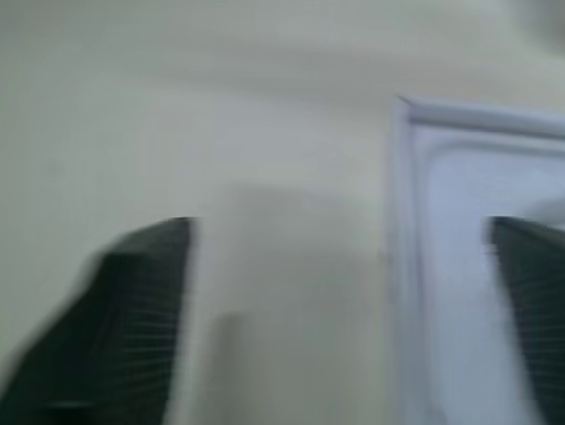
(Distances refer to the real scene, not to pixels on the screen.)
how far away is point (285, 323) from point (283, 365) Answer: 1 cm or so.
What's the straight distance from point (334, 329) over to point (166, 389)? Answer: Straight line: 5 cm.
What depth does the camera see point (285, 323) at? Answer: Roughly 12 cm from the viewpoint.
